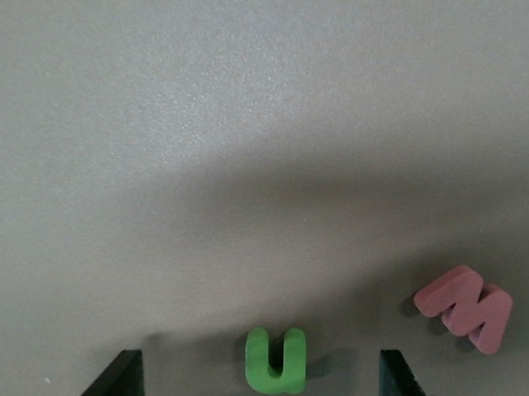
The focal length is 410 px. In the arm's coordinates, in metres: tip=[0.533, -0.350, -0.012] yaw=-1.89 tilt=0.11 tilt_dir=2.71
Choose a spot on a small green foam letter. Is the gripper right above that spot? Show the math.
Small green foam letter: pixel (295, 366)
Going straight down, the gripper lands at: (262, 358)
Offset right in the picture ≈ 0.013 m
Offset up in the picture ≈ 0.001 m
Picture right, in the arm's axes = (cos(yaw), sin(yaw)) = (cos(-1.89), sin(-1.89)) = (-0.314, -0.949)
Picture up, in the arm's axes = (-sin(yaw), cos(yaw)) = (0.949, -0.314)
Move = offset right · picture right + offset up · picture up = 0.013 · (-0.314, -0.949) + 0.001 · (0.949, -0.314) = (-0.003, -0.013) m
New position = tip + move = (0.533, -0.350) + (-0.003, -0.013) = (0.530, -0.363) m
Distance to move = √((-0.003)² + (-0.013)²) = 0.013 m
Lined up (within 0.02 m)? 0.013 < 0.02, so yes
